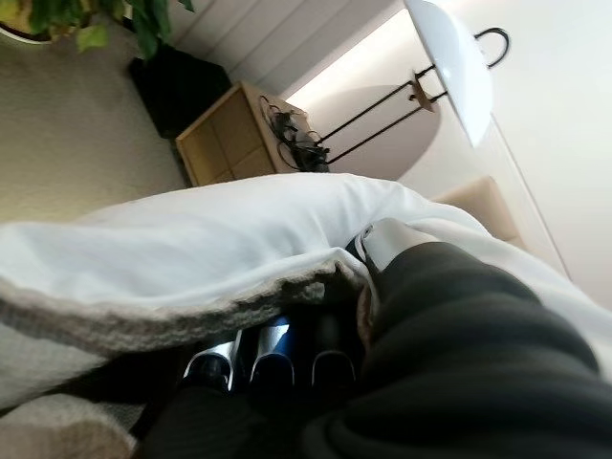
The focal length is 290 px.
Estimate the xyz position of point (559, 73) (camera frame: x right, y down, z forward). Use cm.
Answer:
(66.2, -40.6, 73.4)

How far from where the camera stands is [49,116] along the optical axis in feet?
2.189

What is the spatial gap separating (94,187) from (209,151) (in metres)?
0.290

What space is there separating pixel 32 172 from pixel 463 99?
89.6 centimetres

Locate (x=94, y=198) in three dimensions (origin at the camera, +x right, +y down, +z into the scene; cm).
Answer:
(-46.5, -8.0, 66.8)

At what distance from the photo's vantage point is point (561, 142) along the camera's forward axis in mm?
748

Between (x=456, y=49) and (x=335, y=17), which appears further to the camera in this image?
(x=335, y=17)

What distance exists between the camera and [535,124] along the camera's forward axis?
76.9cm

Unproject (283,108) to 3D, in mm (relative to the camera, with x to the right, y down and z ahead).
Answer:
(-45, -374, 874)

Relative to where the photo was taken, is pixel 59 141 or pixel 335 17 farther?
pixel 335 17

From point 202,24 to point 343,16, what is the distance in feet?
1.548

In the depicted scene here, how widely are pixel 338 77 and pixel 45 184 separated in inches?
34.91

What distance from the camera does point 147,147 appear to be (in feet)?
2.727

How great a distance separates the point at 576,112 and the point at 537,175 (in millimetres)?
169

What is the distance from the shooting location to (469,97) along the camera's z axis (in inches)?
24.22

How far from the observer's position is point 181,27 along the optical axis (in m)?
0.993

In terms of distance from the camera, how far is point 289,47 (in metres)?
0.999

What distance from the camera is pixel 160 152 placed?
85.5 cm

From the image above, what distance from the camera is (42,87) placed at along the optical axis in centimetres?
68.3

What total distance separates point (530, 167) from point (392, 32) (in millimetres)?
564
